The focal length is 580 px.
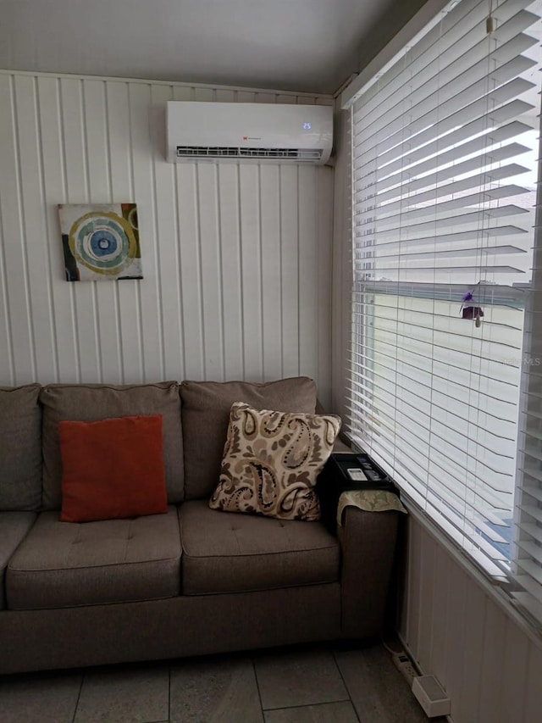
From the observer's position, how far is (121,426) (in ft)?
8.11

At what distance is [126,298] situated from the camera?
9.51 feet

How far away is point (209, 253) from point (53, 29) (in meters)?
1.15

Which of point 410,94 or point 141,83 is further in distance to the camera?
point 141,83

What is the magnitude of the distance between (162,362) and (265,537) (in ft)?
3.77

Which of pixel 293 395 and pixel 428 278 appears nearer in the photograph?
pixel 428 278

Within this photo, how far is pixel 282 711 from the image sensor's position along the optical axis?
1.96m

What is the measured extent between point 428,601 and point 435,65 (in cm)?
180

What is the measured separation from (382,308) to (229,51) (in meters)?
1.25

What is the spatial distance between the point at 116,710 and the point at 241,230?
83.9 inches

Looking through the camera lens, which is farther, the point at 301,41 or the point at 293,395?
the point at 293,395

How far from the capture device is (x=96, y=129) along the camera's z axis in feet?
9.09

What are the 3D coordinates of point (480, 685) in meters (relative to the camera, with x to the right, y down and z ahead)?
(0.60, 0.93, 1.67)

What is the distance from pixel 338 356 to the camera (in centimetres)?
308

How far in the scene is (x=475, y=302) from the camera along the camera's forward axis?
1.69 metres

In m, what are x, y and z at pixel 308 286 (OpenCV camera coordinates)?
(0.20, -0.40, 3.08)

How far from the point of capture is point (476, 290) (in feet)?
5.54

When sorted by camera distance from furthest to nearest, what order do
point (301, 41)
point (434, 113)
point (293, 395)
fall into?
1. point (293, 395)
2. point (301, 41)
3. point (434, 113)

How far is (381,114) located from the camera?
7.80 feet

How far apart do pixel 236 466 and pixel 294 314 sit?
0.96m

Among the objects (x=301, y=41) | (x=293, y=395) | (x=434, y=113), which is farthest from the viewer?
(x=293, y=395)

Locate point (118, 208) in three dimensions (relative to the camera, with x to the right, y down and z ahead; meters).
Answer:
(-0.74, -0.74, 2.81)

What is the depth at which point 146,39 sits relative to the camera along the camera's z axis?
2289 mm
